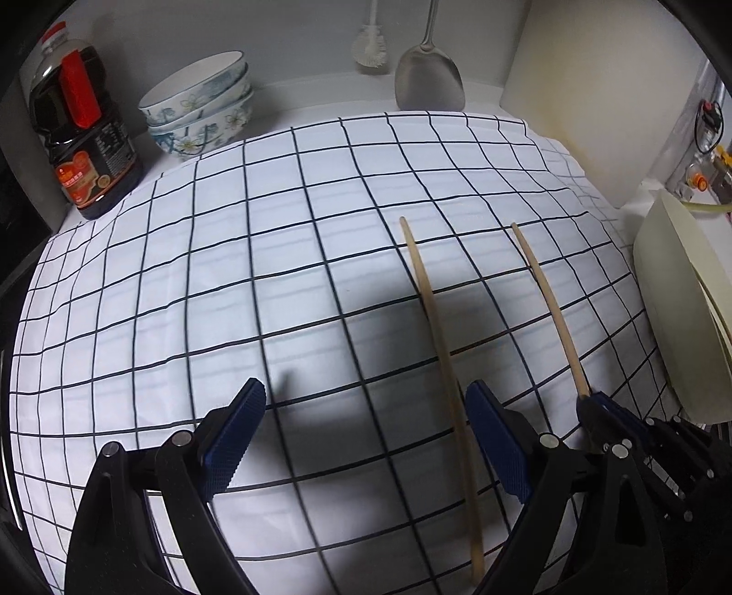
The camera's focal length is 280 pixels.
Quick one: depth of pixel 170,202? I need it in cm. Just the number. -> 18.8
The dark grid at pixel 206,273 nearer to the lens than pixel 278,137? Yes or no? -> Yes.
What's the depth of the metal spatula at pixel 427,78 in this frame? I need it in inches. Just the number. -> 9.1
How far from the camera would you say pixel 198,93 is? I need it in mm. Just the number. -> 151
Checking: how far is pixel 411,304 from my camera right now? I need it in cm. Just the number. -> 16.3
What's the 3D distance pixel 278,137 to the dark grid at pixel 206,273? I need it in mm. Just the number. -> 145
